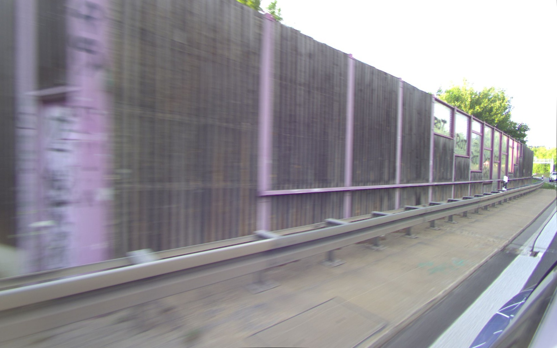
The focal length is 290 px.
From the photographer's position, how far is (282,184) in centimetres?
419

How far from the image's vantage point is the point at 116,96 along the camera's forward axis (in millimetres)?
2696

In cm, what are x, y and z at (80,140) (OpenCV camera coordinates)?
(-173, -26, 257)

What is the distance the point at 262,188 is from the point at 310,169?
1.06m

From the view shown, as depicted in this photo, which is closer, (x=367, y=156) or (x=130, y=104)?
(x=130, y=104)

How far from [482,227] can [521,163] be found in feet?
53.0

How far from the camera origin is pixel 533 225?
7.99 m

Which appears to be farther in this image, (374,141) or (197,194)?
(374,141)

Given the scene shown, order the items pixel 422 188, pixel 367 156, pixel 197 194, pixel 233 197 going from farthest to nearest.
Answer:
pixel 422 188
pixel 367 156
pixel 233 197
pixel 197 194

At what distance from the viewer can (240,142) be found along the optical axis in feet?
12.2

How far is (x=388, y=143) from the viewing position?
6271mm

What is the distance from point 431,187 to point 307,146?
5243 mm

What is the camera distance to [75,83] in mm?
2539

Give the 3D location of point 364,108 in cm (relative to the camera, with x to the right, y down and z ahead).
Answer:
(174, -116, 560)

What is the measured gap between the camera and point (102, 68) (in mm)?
2381

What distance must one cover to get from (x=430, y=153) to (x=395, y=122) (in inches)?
85.6

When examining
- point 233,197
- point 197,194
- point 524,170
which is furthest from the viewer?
point 524,170

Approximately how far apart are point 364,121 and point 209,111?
3.33 meters

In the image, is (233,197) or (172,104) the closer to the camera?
(172,104)

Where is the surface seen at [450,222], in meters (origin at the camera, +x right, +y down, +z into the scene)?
(4.56, 1.31, 7.48)

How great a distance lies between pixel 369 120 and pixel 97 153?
15.6ft

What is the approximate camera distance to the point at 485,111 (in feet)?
74.9

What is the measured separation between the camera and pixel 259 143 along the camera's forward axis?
3919 mm
